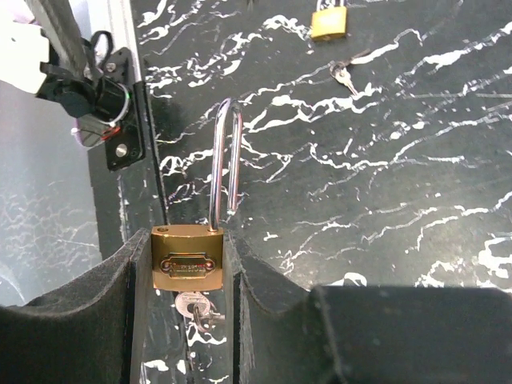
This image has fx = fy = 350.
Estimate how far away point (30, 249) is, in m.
0.61
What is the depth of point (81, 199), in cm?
55.8
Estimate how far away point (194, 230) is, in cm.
14.8
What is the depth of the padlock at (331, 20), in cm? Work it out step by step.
True size ≈ 3.6 cm
Opposite edges: (312, 20), (346, 20)
Size in pixels = 346 − 312 = 34 px
Depth = focal length × true size / size in pixels = 350 × 3.6 / 34 = 37.1 cm
